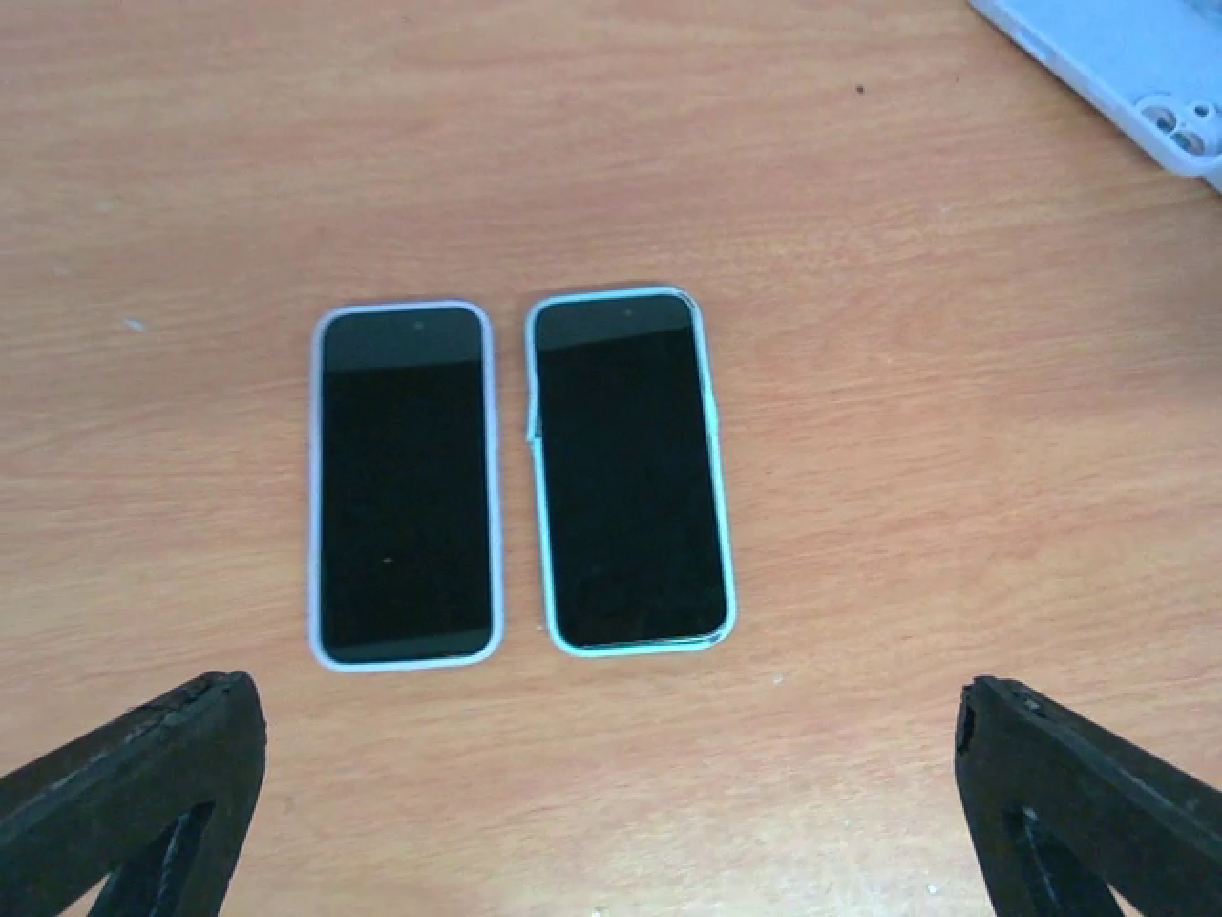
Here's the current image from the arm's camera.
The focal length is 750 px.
- What size is the phone at (405,495) along its longest edge? Report lengths in millimeters. No need to be exact. Answer in JSON.
- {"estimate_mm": 152}
- Tell me the distance from the viewpoint to the pale blue case at (642,291). Report lengths in millimeters. No need to be exact. Answer in JSON.
- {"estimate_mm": 325}
- How far does the pale blue case at (642,291) extend at its longest? Report lengths in millimeters. No need to be exact. Answer in JSON.
- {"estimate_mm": 152}
- Is the phone at (405,495)'s width under 40 millimetres? Answer in JSON.
- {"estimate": false}
- What's the minimum gripper opening that fits around the pale blue case at (642,291)? Report lengths in millimeters. No need to be exact. Answer in JSON.
- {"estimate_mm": 77}
- Depth estimate for the phone at (405,495), please. Report lengths in millimeters. No need to be exact. Answer in JSON.
- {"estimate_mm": 305}
